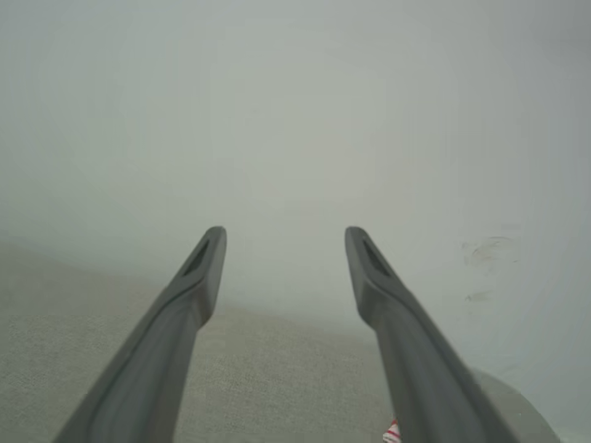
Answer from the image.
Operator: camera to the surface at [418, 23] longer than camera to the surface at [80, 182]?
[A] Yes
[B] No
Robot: B
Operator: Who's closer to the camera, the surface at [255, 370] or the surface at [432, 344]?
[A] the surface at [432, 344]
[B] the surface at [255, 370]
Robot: A
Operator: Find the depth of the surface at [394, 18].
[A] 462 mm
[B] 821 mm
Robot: A
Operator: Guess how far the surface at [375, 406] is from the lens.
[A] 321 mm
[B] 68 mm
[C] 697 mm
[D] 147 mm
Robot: A
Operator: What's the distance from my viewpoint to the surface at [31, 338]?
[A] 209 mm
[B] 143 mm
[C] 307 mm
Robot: C
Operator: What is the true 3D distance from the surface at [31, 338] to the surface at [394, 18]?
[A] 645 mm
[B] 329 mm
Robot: A
